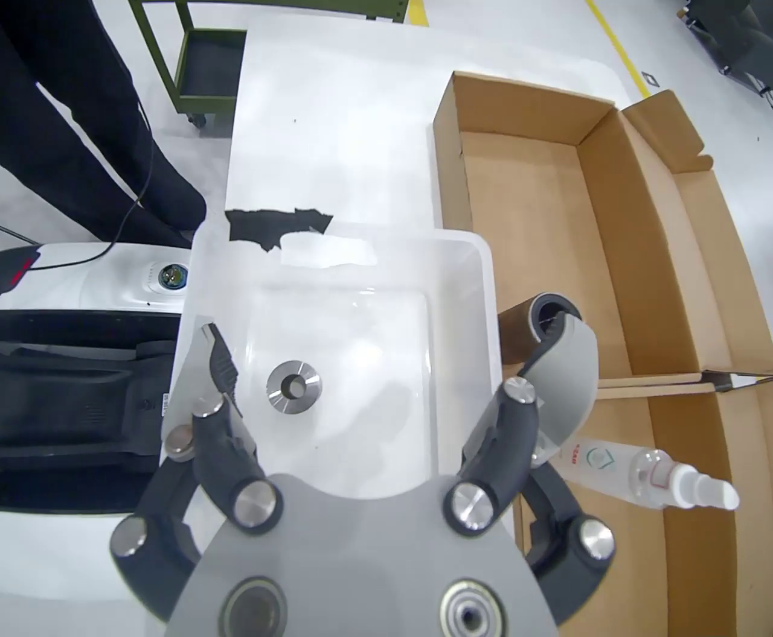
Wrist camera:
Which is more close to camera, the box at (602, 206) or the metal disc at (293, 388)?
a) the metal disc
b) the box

a)

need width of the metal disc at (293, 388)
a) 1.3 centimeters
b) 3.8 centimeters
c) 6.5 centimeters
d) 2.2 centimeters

b)

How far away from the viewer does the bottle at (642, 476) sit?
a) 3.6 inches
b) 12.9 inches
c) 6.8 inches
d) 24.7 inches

c)

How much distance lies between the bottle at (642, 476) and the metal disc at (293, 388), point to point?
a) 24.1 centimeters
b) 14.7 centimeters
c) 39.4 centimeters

a)

